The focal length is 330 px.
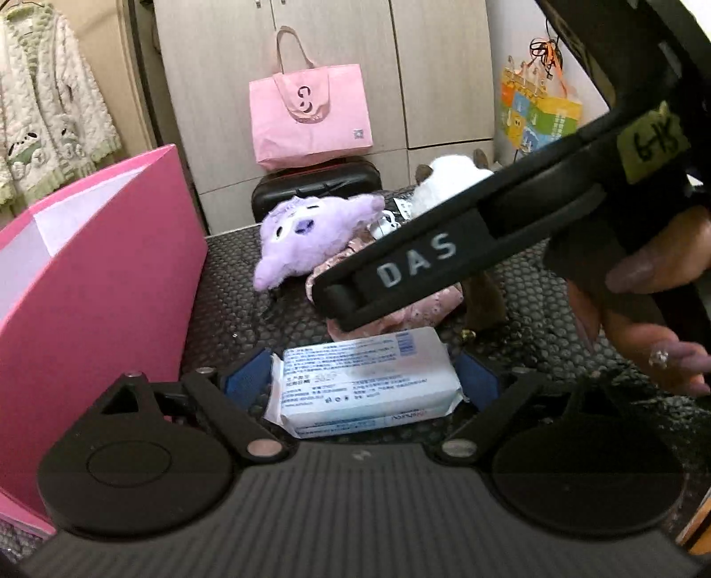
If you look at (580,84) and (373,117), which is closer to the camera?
(580,84)

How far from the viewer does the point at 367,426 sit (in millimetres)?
139

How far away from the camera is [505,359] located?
0.538 ft

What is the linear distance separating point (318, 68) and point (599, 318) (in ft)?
3.007

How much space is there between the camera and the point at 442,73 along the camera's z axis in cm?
90.3

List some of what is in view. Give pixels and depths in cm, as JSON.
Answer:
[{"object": "colourful bag", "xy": [537, 112], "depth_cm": 63.6}, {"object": "white tissue pack", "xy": [365, 383], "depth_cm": 14.2}, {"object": "open pink box", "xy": [102, 284], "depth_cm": 11.7}]

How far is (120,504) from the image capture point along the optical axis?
0.035 meters

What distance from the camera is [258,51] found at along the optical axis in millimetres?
762

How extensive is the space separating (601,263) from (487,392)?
0.059 m

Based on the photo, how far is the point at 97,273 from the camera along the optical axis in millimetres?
113

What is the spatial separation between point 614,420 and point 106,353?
0.178 metres

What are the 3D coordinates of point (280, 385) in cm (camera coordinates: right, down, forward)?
(-3.6, 5.0, 14.3)

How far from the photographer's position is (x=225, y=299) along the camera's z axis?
9.41 inches

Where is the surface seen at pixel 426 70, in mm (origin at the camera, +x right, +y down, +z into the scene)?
(212, -642, 890)

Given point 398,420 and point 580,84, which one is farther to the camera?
point 580,84

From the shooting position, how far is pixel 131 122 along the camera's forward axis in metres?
0.846

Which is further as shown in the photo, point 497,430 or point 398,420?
point 398,420

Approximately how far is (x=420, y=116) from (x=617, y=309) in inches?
40.63
